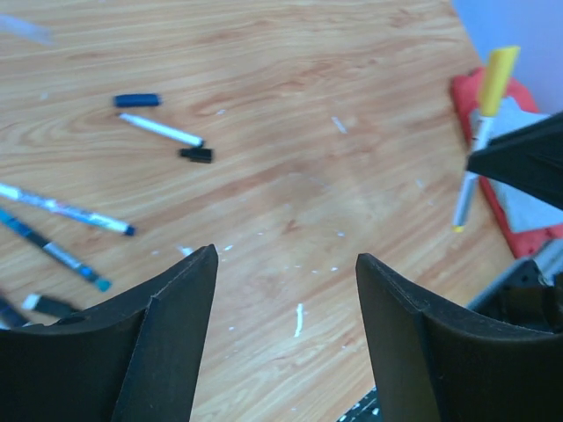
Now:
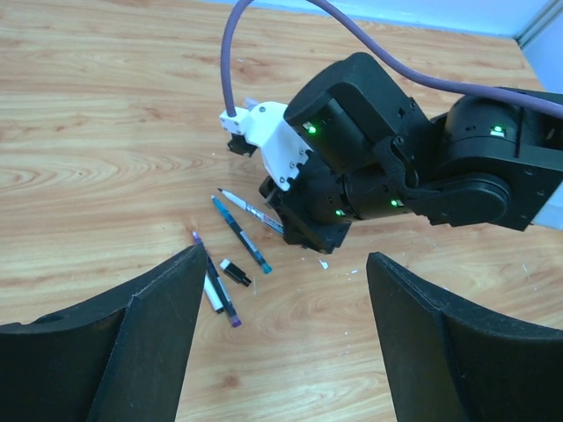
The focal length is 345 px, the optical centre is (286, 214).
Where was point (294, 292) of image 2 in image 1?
hidden
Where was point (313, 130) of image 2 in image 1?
out of view
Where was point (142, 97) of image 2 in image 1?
out of view
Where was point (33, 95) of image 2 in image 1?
out of view
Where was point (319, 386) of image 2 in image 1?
[210, 403]
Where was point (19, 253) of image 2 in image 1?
out of view
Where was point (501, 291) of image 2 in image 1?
[398, 217]
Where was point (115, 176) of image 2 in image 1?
out of view
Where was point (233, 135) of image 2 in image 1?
out of view
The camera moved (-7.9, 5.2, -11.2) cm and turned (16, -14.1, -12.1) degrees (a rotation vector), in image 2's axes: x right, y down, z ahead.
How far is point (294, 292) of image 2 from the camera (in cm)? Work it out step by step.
Same point in image 1: hidden, so can't triangulate
Depth by eye ≈ 41.3 cm
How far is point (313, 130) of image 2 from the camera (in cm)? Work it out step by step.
Same point in image 1: out of view, so can't triangulate
Depth by eye ≈ 22.9 cm
